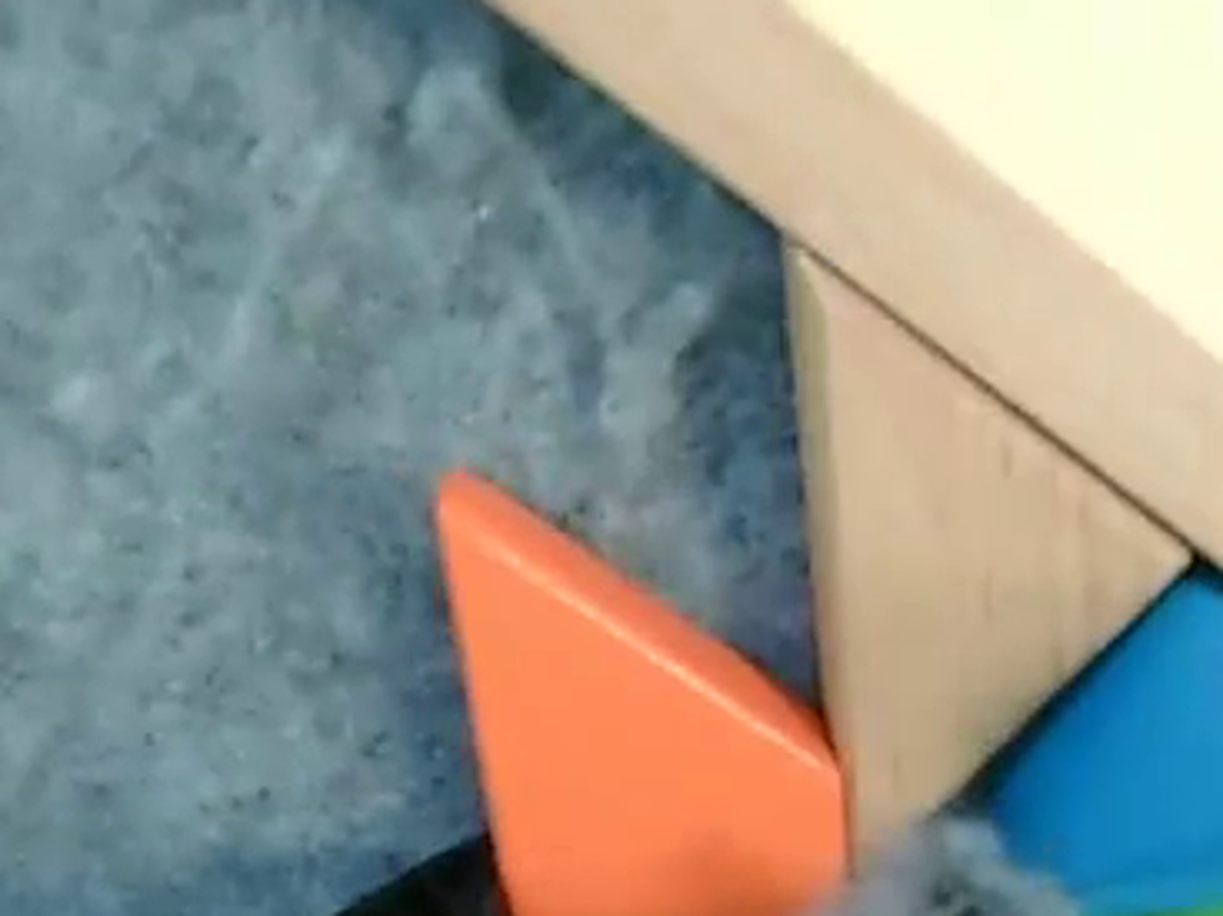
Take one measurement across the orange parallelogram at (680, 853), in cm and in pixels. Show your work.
Physical span ≈ 2.6 cm
Opposite edges: (503, 886), (844, 823)
Span in the image = √((844 − 503)² + (886 − 823)²) = 347 px
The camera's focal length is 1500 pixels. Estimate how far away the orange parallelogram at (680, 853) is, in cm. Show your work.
Depth = focal length × physical span / span in the image = 1500 × 2.6 / 347 = 11.2 cm
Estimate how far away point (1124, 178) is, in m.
0.093
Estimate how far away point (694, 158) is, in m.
0.088
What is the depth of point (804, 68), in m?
0.085
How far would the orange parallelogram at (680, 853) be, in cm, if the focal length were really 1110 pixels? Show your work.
Depth = focal length × physical span / span in the image = 1110 × 2.6 / 347 = 8.3 cm
